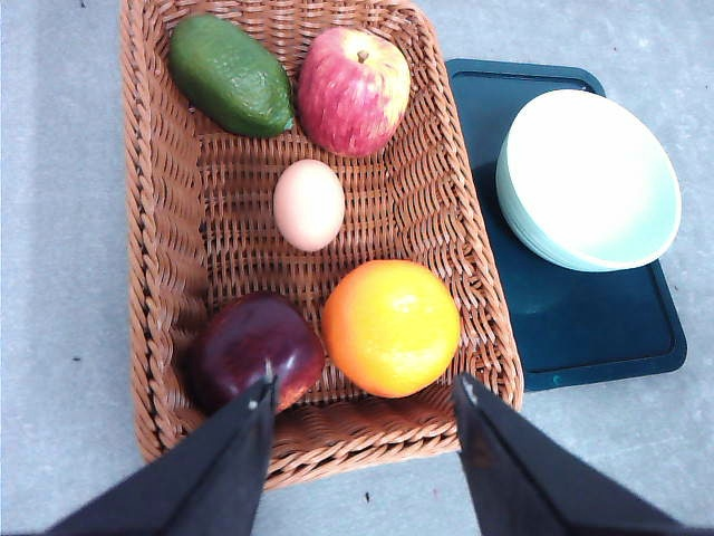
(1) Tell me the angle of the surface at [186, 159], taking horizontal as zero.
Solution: 64°
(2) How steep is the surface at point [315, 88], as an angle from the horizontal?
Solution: 70°
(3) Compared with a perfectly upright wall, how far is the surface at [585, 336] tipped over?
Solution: 88°
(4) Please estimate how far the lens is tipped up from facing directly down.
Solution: 24°
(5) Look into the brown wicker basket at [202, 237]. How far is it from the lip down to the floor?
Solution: 57 mm
